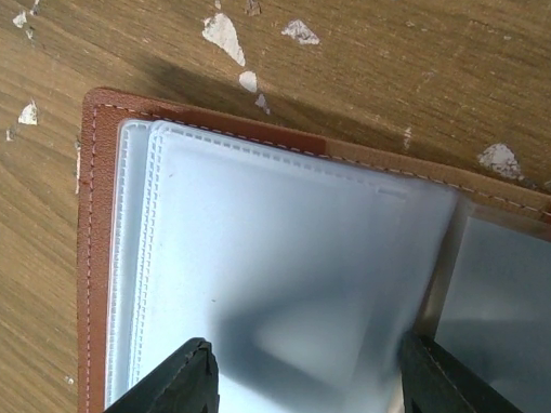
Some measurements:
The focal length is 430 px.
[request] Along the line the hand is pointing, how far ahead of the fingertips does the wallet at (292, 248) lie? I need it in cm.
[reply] 1.0
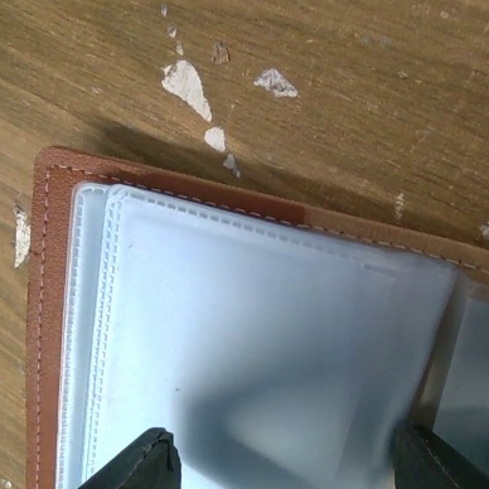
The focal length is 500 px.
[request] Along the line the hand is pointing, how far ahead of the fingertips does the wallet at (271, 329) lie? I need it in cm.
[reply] 1.0
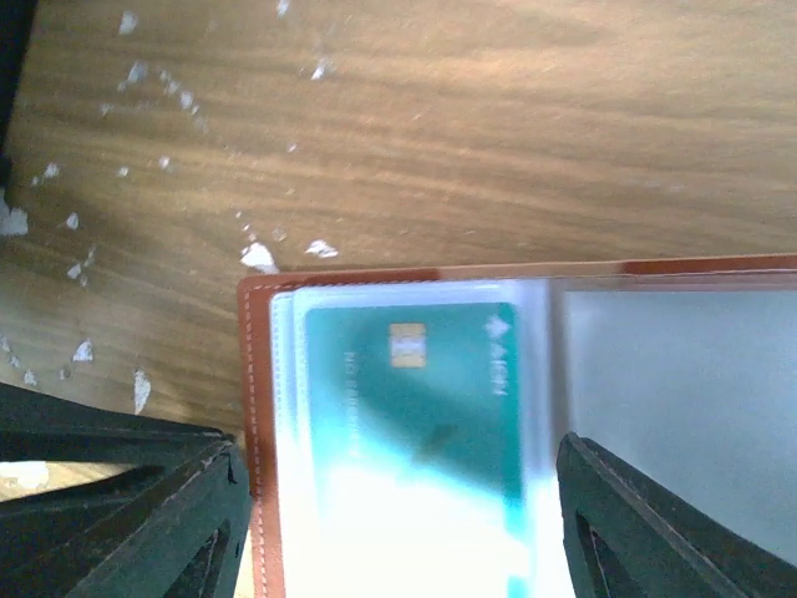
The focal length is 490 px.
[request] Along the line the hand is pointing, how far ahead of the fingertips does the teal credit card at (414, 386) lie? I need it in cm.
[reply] 2.7
